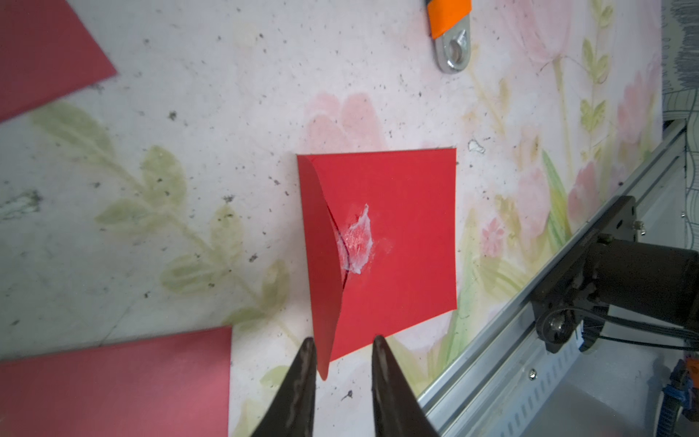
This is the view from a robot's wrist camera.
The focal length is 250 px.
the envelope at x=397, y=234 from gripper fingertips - 3.0 inches
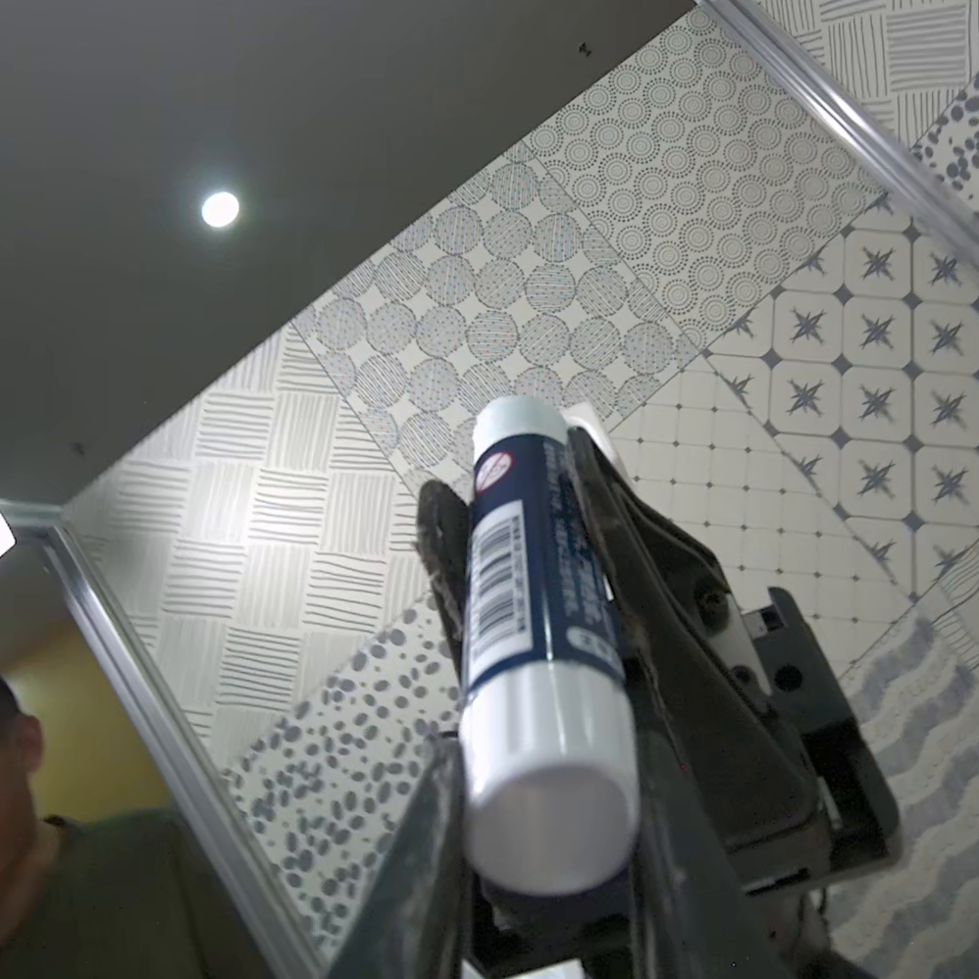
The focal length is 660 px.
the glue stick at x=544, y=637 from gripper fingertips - 0.8 inches
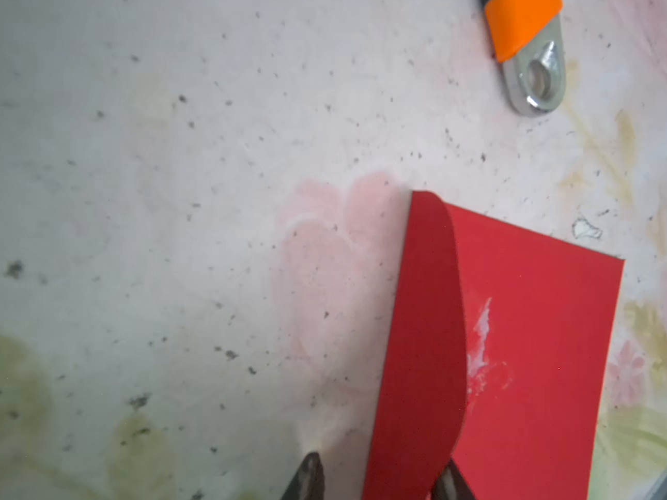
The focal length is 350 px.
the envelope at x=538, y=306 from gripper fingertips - 3.3 inches
